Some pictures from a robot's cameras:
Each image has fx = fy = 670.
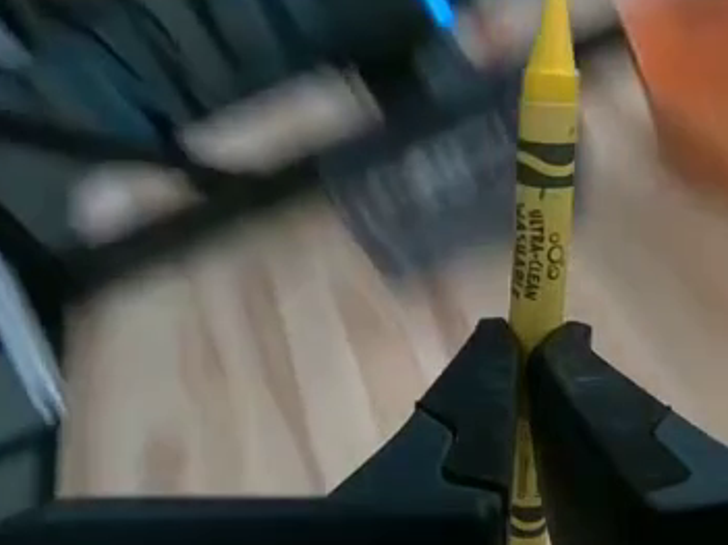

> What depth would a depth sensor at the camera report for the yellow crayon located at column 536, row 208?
9.2 cm
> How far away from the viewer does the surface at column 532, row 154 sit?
9.1 cm
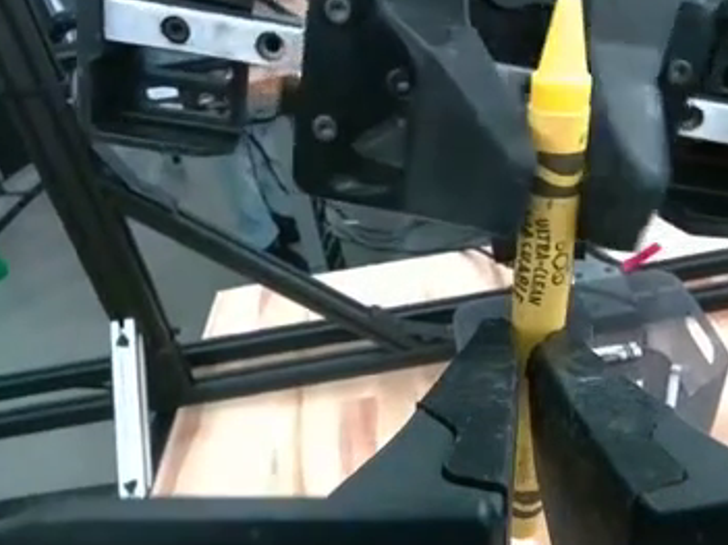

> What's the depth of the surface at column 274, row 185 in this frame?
181.3 cm
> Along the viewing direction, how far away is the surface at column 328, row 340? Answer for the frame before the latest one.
53.1 cm
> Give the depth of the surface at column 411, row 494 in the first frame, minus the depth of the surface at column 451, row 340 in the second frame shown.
-57.4 cm
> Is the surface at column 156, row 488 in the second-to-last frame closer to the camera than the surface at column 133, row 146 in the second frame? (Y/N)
N
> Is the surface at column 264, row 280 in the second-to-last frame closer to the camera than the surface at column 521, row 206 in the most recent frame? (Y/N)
N
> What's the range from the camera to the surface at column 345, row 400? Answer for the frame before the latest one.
48.9 cm
